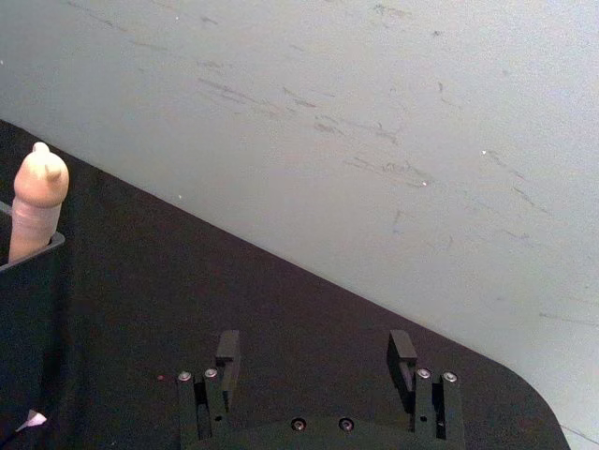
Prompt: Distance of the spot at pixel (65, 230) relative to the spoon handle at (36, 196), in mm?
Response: 250 mm

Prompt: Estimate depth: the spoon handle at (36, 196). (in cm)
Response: 13.8 cm

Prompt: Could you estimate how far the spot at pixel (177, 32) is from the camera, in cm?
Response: 39.6 cm

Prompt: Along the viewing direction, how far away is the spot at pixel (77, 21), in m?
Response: 0.424 m

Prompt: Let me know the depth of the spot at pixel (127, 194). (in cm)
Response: 44.6 cm

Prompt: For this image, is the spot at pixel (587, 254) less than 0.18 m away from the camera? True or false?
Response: false

